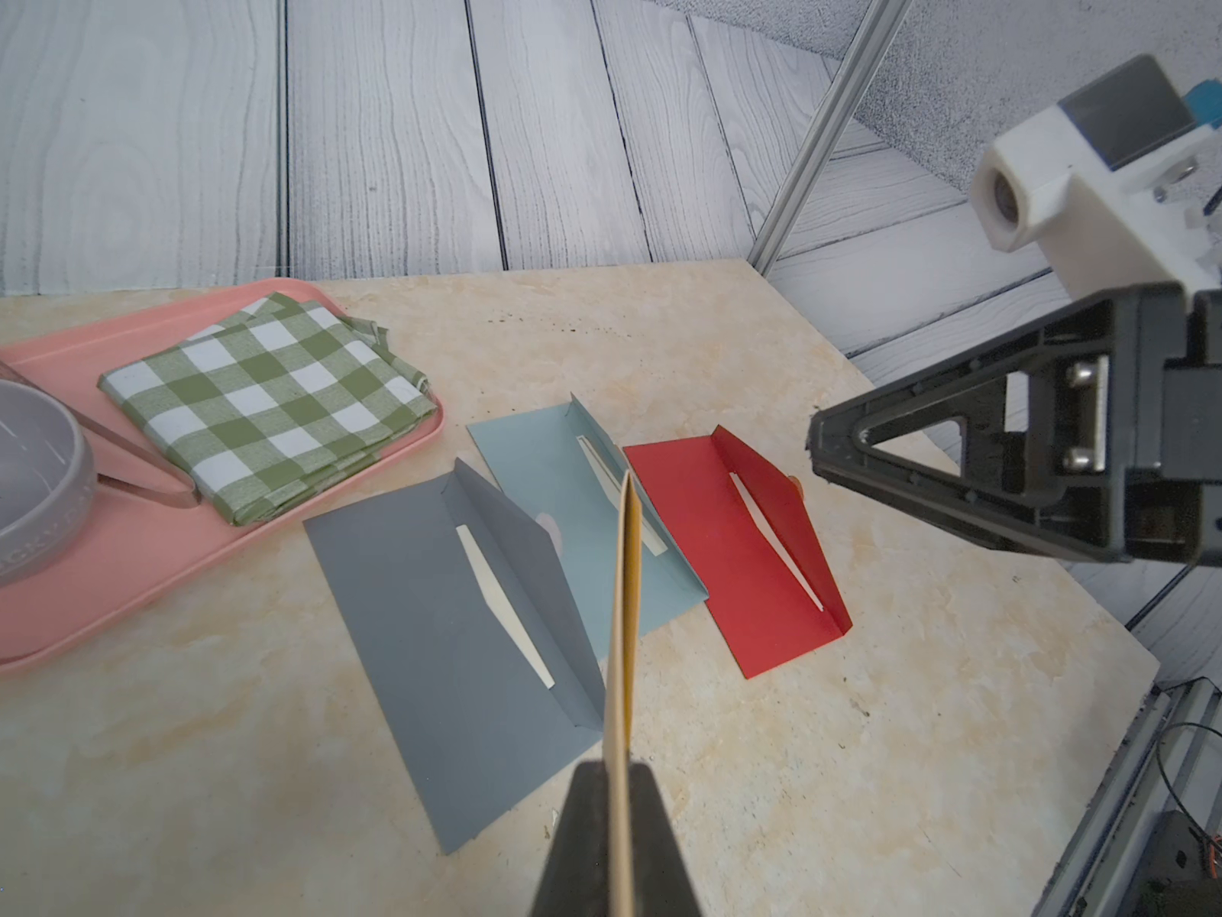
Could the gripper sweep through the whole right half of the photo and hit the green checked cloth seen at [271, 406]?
No.
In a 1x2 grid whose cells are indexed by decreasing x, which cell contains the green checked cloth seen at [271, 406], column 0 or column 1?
Column 1.
